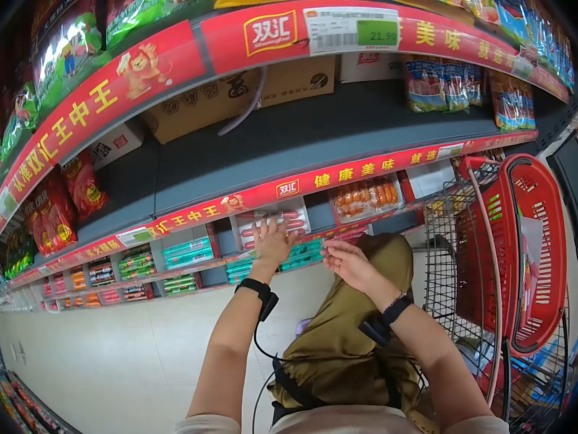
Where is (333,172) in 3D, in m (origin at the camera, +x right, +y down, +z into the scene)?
(0.069, -0.069, 0.338)

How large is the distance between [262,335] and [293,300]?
22.1 centimetres

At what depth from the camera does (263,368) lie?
2.778 feet

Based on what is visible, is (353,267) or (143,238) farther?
(353,267)

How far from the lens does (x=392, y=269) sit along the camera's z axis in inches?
17.14

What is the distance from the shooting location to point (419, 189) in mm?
625

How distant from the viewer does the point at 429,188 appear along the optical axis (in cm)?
62.3

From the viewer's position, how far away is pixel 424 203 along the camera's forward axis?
63.0cm

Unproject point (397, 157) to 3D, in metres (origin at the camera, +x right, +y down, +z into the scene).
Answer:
(0.186, -0.101, 0.340)

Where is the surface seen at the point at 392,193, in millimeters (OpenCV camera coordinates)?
(284, -65, 559)

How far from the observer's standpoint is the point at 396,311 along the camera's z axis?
338mm

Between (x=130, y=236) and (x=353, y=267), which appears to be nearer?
(x=130, y=236)

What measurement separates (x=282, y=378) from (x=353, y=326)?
20.4 centimetres

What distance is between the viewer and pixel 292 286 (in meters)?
0.965

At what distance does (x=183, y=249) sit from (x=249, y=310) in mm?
339

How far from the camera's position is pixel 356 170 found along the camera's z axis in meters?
0.344

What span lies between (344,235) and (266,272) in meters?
0.473

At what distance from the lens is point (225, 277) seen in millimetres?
819

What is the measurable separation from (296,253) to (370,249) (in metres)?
0.371

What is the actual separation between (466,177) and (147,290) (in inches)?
46.44
